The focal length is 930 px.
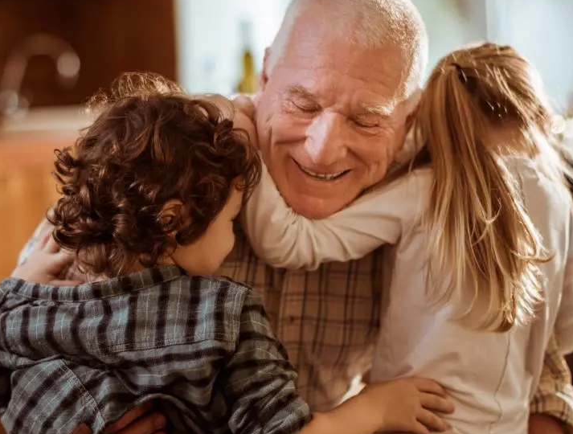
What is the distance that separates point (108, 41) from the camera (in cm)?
429

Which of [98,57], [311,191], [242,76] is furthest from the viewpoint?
[98,57]

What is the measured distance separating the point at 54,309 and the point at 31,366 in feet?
0.27

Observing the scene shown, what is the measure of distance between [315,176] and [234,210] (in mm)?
194

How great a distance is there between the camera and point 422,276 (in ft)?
4.61

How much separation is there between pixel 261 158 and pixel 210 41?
2.94m

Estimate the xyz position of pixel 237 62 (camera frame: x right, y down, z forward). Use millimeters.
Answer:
(-235, -742, 4429)

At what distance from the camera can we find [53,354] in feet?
4.01

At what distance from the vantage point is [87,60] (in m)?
4.37

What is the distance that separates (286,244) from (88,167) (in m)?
0.33

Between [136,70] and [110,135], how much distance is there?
3.07 meters

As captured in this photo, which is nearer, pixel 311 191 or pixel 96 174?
pixel 96 174

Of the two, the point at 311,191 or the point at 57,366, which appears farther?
the point at 311,191

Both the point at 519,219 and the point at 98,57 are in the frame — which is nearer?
the point at 519,219

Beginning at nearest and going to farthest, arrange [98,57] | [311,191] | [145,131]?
[145,131]
[311,191]
[98,57]

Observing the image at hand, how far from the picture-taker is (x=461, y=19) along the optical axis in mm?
4689

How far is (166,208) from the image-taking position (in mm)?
1194

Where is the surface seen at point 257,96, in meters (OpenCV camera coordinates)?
(-0.05, -0.20, 1.49)

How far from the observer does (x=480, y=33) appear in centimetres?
464

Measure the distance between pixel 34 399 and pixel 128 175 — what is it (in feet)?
1.04

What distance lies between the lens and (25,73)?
4.20 metres

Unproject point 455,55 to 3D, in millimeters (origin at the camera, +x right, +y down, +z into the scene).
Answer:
(275, -264, 1505)

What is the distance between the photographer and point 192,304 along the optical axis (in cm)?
119
